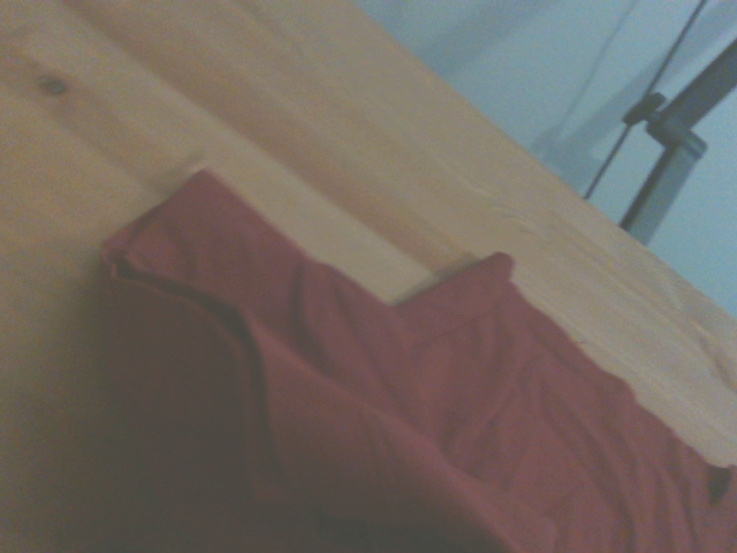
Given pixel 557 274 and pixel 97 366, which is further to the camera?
pixel 557 274

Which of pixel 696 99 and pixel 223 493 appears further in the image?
pixel 696 99

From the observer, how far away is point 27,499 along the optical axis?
20.3 centimetres

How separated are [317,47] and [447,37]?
322mm

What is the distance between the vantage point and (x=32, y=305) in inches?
9.17

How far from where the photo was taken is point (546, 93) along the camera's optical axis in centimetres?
74.1

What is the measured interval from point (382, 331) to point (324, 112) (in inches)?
5.67

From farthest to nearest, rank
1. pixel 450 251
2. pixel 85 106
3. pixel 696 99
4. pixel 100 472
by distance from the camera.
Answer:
pixel 696 99 > pixel 450 251 > pixel 85 106 > pixel 100 472

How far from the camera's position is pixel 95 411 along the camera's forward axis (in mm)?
226

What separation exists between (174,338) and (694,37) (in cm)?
65.2

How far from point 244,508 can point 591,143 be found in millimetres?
665

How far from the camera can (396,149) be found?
41.2cm

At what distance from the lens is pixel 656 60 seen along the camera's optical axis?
0.71 metres

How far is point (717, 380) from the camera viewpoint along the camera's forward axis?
20.07 inches

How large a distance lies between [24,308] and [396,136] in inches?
9.75

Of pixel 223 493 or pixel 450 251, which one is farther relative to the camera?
pixel 450 251

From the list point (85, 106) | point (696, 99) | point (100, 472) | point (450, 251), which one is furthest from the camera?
point (696, 99)

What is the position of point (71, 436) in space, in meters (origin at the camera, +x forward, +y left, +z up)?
(0.219, 0.091, -0.047)

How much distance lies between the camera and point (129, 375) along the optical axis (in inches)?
9.33

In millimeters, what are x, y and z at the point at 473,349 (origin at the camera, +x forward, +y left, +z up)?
(349, -55, -33)

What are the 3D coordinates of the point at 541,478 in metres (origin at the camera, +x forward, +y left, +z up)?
(0.337, -0.085, -0.093)

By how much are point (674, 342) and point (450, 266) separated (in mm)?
213

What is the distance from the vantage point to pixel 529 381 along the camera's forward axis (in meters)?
0.37
